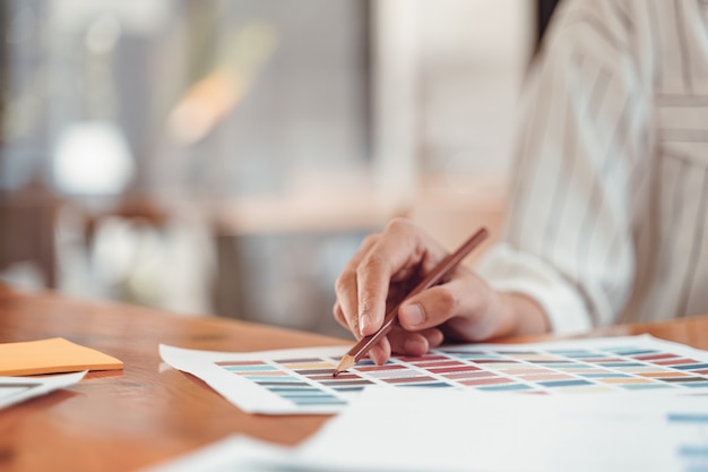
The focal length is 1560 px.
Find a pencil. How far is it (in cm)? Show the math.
Pixel: (419, 289)
Edges: (333, 376), (485, 229)
Span in pixels = √((485 − 333)² + (376 − 229)²) = 211 px
Actual span ≈ 13.8 cm
Distance = focal length × actual span ÷ span in pixels = 1560 × 13.8 ÷ 211 = 102.0 cm
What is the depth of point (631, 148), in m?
1.406
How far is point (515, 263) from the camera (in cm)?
133.4
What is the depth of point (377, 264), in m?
0.988
